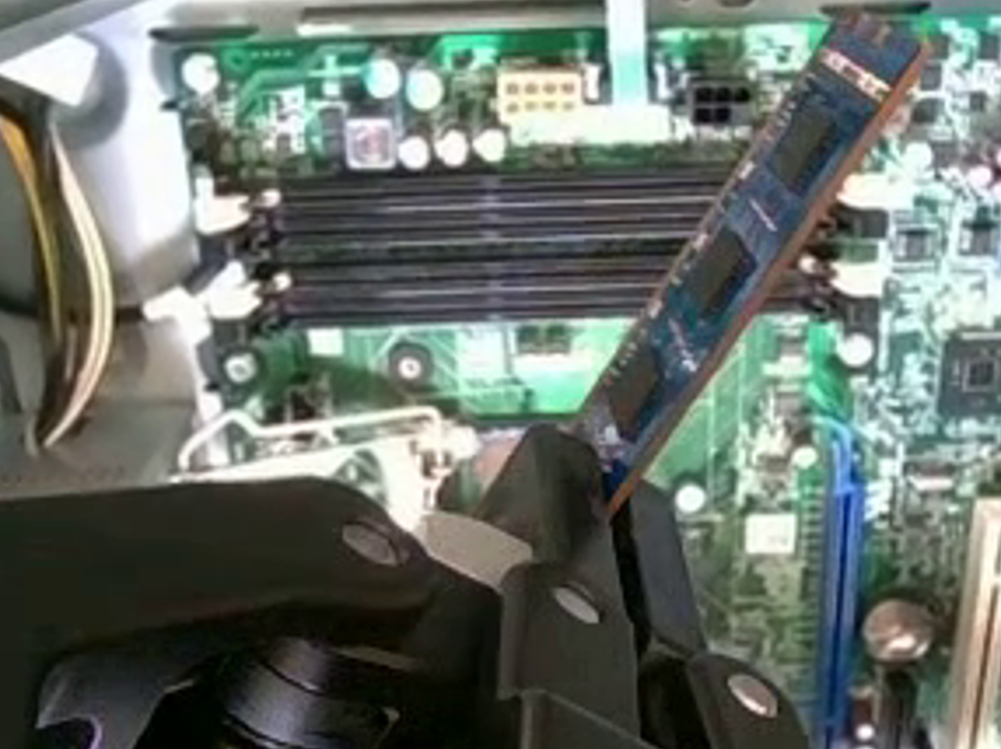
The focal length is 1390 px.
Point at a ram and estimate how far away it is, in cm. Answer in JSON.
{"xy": [757, 236], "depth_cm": 13.8}
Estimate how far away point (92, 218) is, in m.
0.35
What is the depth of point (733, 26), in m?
0.32
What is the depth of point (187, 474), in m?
0.34
